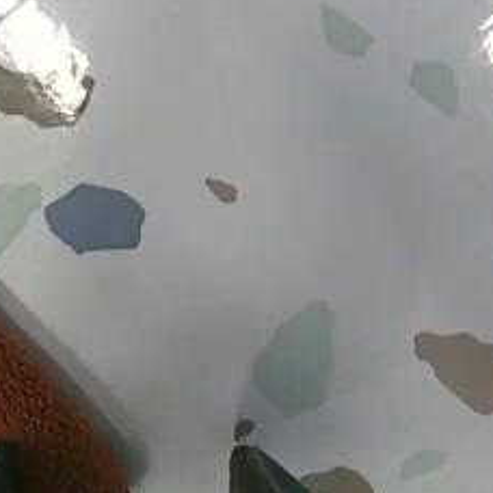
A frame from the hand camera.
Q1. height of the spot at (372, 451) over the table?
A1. Approximately 0.0 cm

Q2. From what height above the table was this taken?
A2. Approximately 12.1 cm

